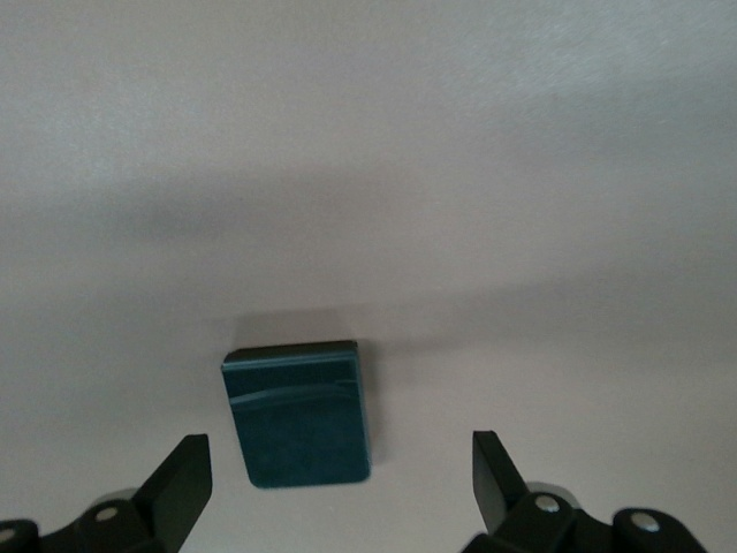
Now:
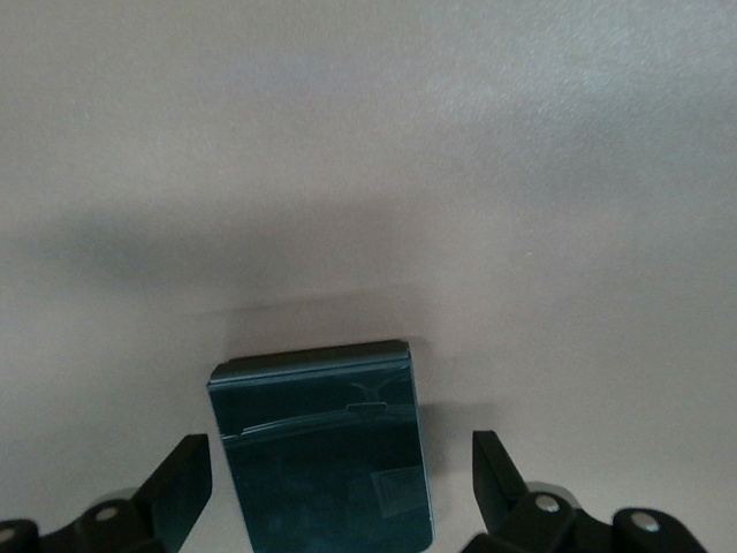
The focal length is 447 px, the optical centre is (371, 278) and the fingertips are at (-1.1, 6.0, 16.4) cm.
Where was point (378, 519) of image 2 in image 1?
[333, 459]
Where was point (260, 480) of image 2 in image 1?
[256, 432]
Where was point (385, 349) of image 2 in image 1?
[341, 347]
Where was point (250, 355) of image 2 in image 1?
[250, 347]
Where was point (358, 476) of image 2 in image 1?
[322, 431]
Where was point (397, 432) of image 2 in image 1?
[346, 403]
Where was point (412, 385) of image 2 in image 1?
[356, 372]
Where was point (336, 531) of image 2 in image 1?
[305, 466]
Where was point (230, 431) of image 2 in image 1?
[237, 397]
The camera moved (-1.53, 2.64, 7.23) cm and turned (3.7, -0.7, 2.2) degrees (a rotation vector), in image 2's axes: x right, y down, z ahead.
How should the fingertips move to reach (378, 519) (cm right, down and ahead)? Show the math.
Same point in image 1: (333, 459)
Lens distortion: small
Corrected for the turn = (333, 459) rotated by (-3.7, 0.7, -2.2) degrees = (345, 495)
Parallax in x = 345 - 378 = -33 px
Pixels from centre = 345 - 371 = -26 px
Depth = (focal length · move right - pixels from centre · move ahead) / parallax = (447 · (-1.53) - (-26) · 7.23) / (-33) = (-683.91 - (-187.98)) / (-33) = -495.93 / (-33) = 15.0 cm
Right of the camera = (x - centre x) · depth / focal length = (378 - 371) · 15.0 / 447 = 0.2 cm
Down from the camera = (y - centre y) · depth / focal length = (519 - 278) · 15.0 / 447 = 8.1 cm
Offset = (right, down, depth) - fingertips = (0.2, 8.1, 15.0) - (-1.1, 6.0, 16.4) = (1.3, 2.1, -1.4) cm
Would the fingertips close on that exact spot? no
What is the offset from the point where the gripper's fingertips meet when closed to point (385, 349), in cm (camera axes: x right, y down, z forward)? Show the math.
Same point in image 1: (341, 347)
Lens distortion: small
Corrected for the turn = (341, 347) rotated by (-3.7, 0.7, -2.2) degrees = (349, 378)
Parallax in x = 349 - 385 = -36 px
Pixels from centre = 349 - 371 = -22 px
Depth = (focal length · move right - pixels from centre · move ahead) / parallax = (447 · (-1.53) - (-22) · 7.23) / (-36) = (-683.91 - (-159.06)) / (-36) = -524.85 / (-36) = 14.6 cm
Right of the camera = (x - centre x) · depth / focal length = (385 - 371) · 14.6 / 447 = 0.5 cm
Down from the camera = (y - centre y) · depth / focal length = (349 - 278) · 14.6 / 447 = 2.3 cm
Offset = (right, down, depth) - fingertips = (0.5, 2.3, 14.6) - (-1.1, 6.0, 16.4) = (1.6, -3.7, -1.8) cm
Would the fingertips close on that exact spot? no
